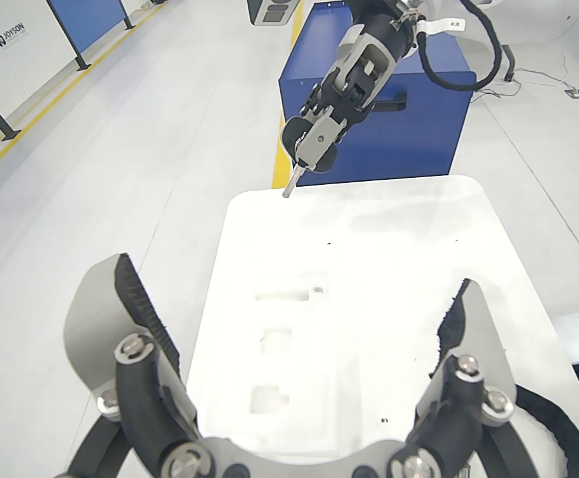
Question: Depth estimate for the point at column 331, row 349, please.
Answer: 44.9 centimetres

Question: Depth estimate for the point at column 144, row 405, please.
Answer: 6.8 centimetres

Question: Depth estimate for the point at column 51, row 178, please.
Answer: 214.8 centimetres

